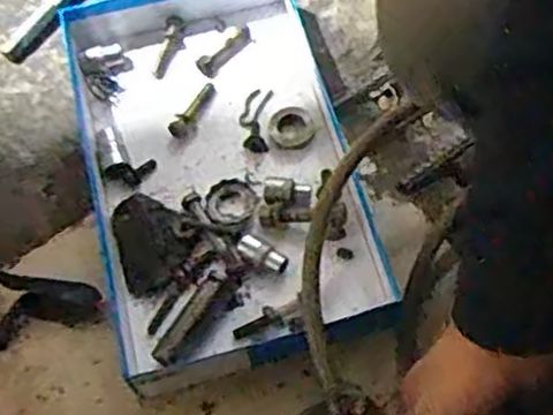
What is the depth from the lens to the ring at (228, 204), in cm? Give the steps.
Edge pixels: (205, 201), (258, 201)
Physical size across the view ≈ 4.3 cm
Size in pixels = 258 − 205 = 53 px
Focal length ≈ 770 px
Depth = focal length × physical size / size in pixels = 770 × 4.3 / 53 = 62.5 cm
